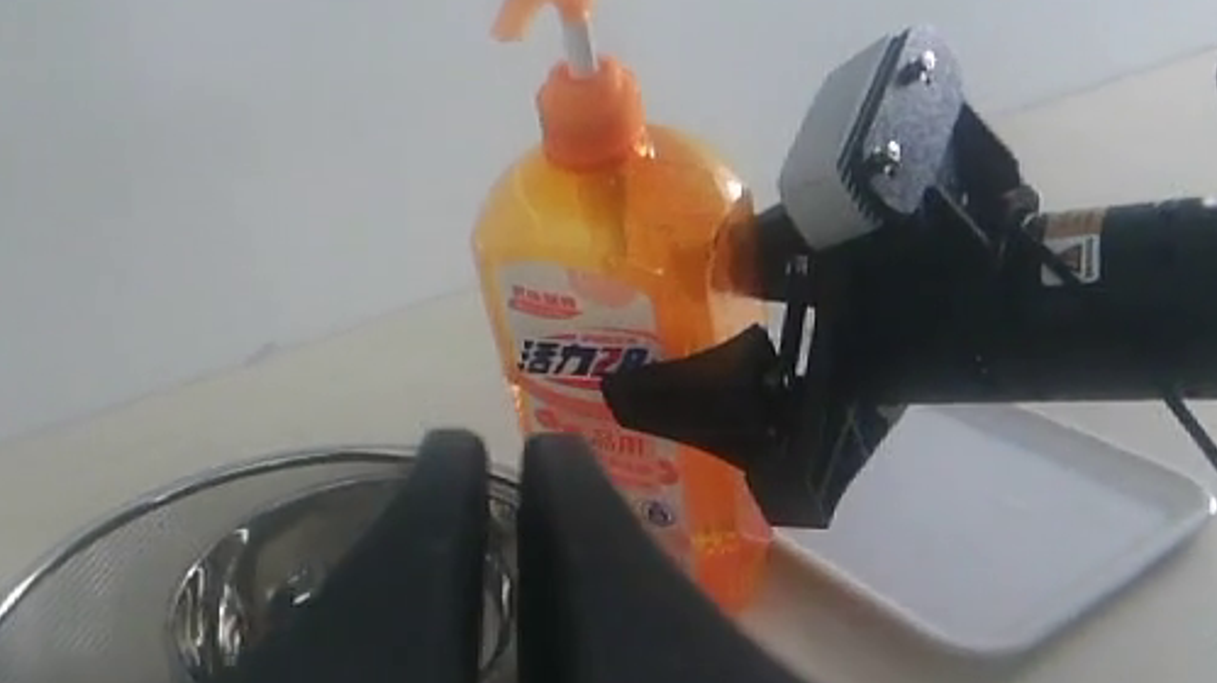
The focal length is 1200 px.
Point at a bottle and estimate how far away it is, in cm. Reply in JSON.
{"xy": [603, 232], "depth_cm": 39.2}
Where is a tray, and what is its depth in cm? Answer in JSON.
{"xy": [993, 520], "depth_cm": 53.0}
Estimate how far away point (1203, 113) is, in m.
1.092
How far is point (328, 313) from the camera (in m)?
0.730
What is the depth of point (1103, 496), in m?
0.544
